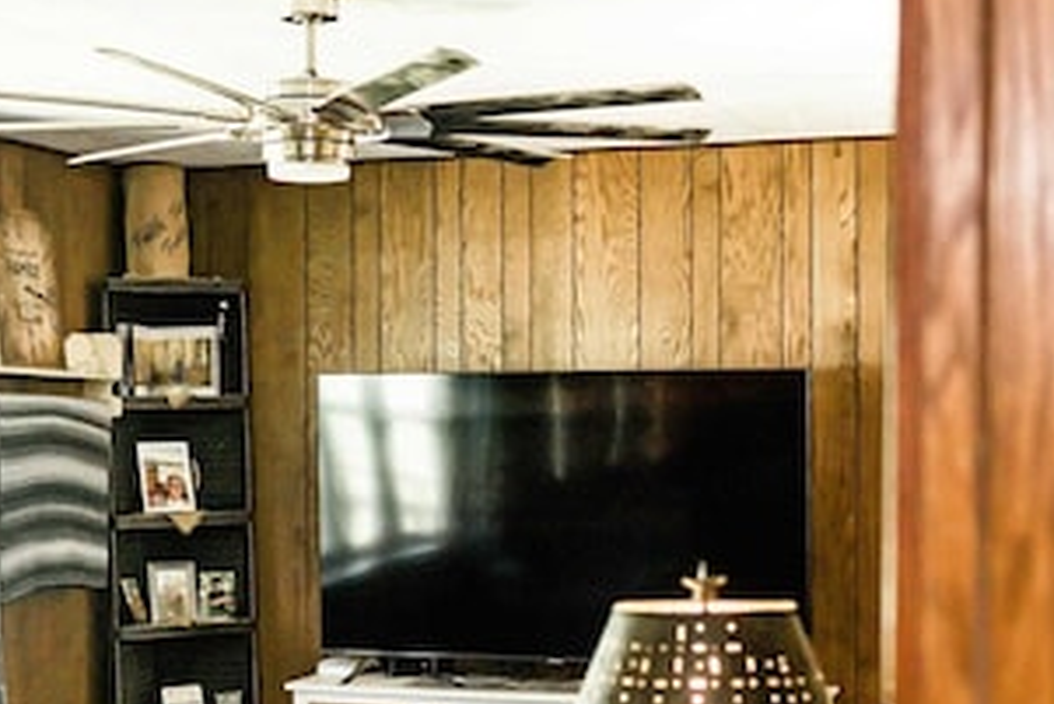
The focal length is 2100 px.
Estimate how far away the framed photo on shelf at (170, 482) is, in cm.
745.7
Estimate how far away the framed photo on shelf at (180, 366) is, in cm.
743.4
